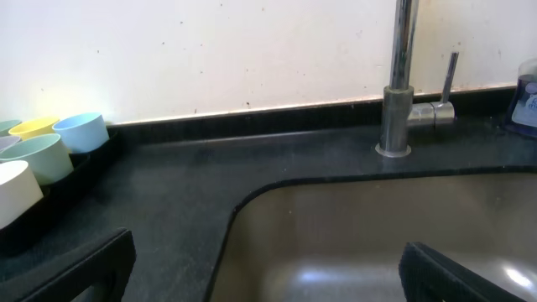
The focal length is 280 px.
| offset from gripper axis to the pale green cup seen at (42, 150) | 33 centimeters to the left; 10 centimeters down. |
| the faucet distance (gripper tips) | 35 centimeters. |
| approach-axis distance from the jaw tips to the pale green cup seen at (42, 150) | 27 centimeters. |
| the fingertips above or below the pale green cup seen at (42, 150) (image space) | Below. |
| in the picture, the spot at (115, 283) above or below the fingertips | Below. |
